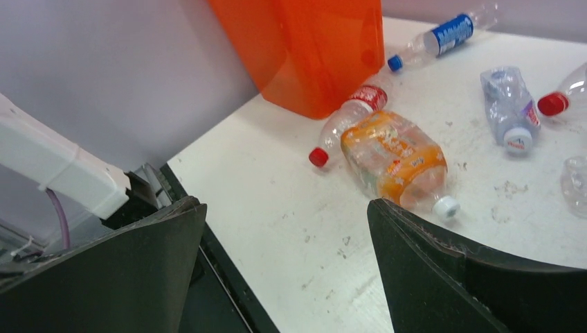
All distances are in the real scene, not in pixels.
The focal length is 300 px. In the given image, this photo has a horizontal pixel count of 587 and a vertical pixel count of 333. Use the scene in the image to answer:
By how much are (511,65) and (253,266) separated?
58.1 cm

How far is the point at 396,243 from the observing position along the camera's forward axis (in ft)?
0.369

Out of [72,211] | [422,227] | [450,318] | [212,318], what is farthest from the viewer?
[72,211]

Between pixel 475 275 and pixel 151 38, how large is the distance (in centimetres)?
71.1

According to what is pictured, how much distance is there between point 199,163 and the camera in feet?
2.215

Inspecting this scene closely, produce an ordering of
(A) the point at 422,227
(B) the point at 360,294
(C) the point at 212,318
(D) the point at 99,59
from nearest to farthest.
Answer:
(A) the point at 422,227
(B) the point at 360,294
(C) the point at 212,318
(D) the point at 99,59

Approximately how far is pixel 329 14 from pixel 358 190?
0.300m

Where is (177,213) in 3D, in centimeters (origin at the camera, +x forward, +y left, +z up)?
(11.7, 4.4, -1.8)

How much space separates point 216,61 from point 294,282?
0.551 meters

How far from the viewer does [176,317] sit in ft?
0.379

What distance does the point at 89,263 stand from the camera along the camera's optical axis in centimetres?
6.9

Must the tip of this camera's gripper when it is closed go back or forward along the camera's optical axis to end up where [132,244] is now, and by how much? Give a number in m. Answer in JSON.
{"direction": "back", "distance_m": 0.064}

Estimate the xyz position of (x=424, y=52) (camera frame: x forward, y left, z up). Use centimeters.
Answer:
(62.6, -28.0, 23.8)

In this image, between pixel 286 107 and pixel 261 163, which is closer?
pixel 261 163

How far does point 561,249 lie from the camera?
1.095ft

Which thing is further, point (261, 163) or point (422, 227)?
point (261, 163)

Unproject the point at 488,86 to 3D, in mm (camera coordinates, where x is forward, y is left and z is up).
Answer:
(501, -332, 134)

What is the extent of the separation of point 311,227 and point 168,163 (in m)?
0.423

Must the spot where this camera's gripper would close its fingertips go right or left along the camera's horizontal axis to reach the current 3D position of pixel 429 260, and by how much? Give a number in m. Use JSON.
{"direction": "right", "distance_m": 0.043}

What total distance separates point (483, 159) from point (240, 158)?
438 millimetres

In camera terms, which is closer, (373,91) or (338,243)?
(338,243)

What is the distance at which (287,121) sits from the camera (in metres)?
0.665

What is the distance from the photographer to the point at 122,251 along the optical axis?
80 mm

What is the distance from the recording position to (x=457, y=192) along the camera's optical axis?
0.422 m

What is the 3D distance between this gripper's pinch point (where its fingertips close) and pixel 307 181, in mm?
381

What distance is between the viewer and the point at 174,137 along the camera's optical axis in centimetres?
75.1

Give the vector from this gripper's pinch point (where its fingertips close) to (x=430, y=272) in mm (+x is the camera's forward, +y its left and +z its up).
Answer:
(-64, -43, -12)
